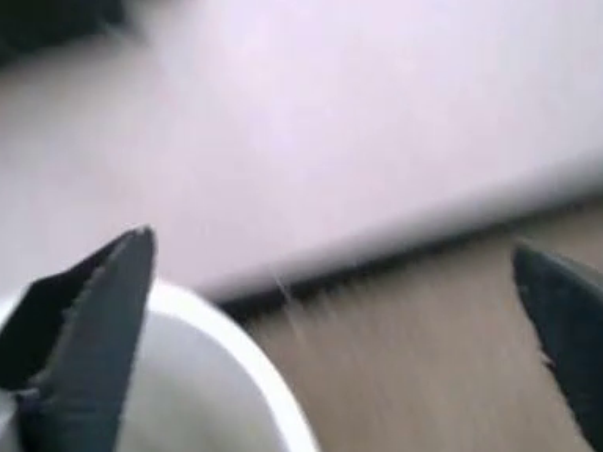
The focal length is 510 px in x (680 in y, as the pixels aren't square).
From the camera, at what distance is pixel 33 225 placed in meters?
0.47

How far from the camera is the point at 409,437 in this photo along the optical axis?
51.6 centimetres

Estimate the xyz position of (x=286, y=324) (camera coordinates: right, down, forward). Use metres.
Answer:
(-0.019, 0.086, 0.595)

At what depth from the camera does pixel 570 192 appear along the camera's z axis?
0.61 meters

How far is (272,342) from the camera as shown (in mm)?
591

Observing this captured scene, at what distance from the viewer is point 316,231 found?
1.815ft

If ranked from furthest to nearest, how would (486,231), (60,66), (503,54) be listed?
(486,231)
(503,54)
(60,66)

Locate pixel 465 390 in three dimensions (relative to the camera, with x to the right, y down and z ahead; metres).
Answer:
(0.170, 0.129, 0.540)

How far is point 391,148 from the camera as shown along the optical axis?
0.52 metres

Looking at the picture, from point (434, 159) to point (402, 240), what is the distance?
8.3 centimetres

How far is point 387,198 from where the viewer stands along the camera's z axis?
55.2cm

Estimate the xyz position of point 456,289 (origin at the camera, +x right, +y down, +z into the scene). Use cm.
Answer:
(18.2, 5.7, 61.5)

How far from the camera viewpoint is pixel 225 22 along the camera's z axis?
41.8 cm

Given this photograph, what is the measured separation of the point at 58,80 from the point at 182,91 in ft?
0.33

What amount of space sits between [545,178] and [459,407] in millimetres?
219

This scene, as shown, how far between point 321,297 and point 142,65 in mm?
286

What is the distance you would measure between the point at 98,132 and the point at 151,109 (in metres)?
0.05

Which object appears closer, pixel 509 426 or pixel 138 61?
pixel 138 61

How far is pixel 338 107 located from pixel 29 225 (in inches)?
11.96

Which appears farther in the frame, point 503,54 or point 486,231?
point 486,231

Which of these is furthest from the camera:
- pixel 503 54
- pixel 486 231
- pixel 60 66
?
pixel 486 231

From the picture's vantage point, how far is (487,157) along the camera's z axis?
1.824 ft

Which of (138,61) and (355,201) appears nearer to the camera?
(138,61)
